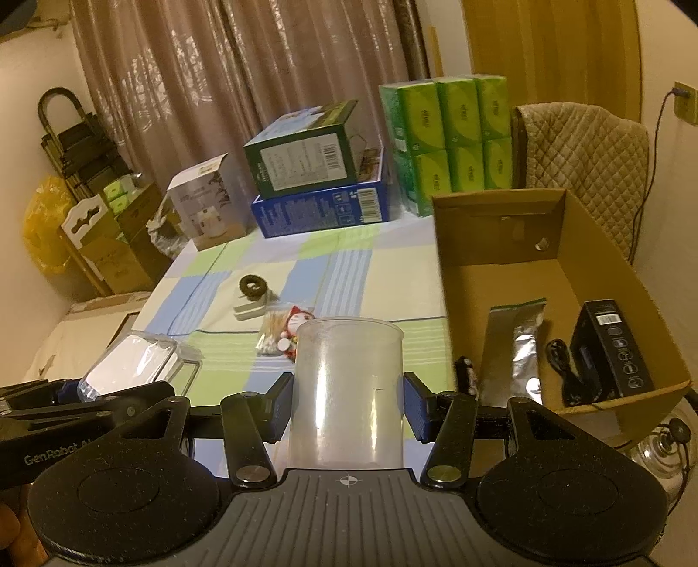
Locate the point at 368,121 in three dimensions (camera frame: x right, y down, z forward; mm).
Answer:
(97, -853, 1373)

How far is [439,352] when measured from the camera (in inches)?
15.51

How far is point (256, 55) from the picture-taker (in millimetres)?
1163

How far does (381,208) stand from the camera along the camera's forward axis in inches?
24.22

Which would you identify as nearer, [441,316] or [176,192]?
[441,316]

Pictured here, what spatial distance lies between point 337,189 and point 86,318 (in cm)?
138.9

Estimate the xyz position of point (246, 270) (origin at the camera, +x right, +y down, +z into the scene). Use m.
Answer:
(-0.198, -0.063, 0.617)

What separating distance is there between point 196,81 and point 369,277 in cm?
153.2

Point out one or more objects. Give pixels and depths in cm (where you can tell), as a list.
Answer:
- silver foil pouch (521, 349): 29.3 cm
- clear plastic cup (346, 392)
- open cardboard box (562, 244): 42.1 cm
- black box (611, 349): 23.7 cm

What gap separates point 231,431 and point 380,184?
574mm

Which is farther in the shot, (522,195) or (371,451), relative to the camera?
(522,195)

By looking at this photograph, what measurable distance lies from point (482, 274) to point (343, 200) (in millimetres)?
302

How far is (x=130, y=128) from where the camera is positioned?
4.682ft

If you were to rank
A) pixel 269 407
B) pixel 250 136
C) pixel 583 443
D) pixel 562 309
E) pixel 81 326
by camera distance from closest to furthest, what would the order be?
1. pixel 583 443
2. pixel 269 407
3. pixel 562 309
4. pixel 81 326
5. pixel 250 136

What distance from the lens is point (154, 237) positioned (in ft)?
3.778

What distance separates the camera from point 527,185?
2.117 ft

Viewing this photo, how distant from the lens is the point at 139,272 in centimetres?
117.6

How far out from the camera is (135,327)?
1.893 feet
